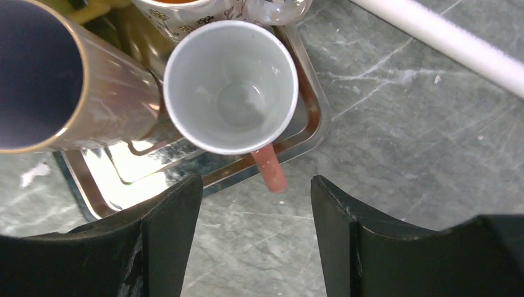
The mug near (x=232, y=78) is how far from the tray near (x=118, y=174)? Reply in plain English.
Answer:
That's roughly 14.6 centimetres.
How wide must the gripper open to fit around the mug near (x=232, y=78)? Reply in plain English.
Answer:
Best guess: 7.8 centimetres.
